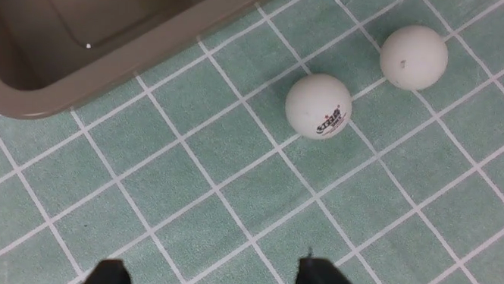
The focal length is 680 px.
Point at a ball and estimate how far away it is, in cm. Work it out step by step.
Location: (318, 99)
Edge pixels: (285, 107), (351, 107)
Size in pixels = 351 - 285 = 66 px
Physical size ≈ 3.9 cm
Distance from the camera = focal length × physical size / size in pixels = 680 × 3.9 / 66 = 40.2 cm
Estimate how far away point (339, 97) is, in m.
0.41
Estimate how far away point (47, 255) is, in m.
0.41
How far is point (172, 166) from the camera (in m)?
0.43
